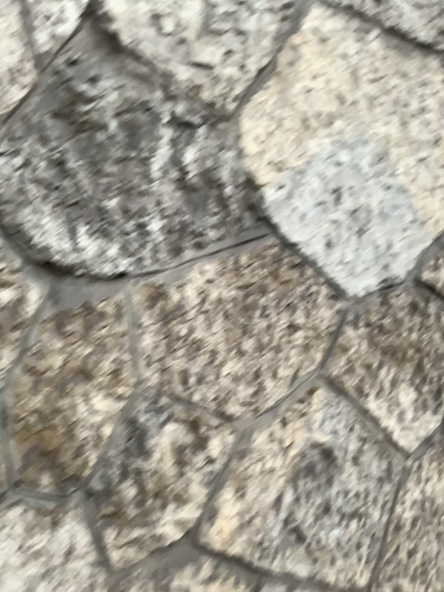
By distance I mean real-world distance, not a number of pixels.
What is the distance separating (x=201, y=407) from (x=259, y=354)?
16 cm

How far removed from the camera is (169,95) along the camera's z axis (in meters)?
0.95

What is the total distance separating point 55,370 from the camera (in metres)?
0.93

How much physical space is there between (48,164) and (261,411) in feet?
2.14

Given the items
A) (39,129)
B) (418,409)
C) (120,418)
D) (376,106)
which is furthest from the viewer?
(418,409)

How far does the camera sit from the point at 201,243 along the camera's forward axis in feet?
3.25

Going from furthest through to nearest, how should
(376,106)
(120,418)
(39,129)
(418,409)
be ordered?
(418,409) → (376,106) → (120,418) → (39,129)

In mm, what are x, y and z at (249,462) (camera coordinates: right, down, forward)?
(62, 372, 1047)

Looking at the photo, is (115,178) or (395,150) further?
(395,150)

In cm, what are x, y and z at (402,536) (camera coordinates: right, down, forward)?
(44, 60, 118)

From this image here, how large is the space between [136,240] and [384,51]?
2.24 feet

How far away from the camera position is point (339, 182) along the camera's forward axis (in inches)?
41.6

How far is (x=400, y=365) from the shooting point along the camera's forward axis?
44.6 inches

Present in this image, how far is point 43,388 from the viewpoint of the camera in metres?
0.92

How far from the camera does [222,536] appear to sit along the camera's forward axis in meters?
1.05

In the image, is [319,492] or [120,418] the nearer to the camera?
[120,418]

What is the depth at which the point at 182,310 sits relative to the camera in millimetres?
985

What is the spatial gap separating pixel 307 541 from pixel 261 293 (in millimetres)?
582

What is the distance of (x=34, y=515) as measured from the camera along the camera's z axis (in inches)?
36.9

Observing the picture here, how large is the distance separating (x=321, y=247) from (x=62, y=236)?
53 cm

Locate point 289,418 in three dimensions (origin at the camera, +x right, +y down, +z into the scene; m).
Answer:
(0.15, 0.28, 1.06)

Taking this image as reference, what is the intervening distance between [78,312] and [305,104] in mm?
631

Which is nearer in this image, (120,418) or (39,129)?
(39,129)
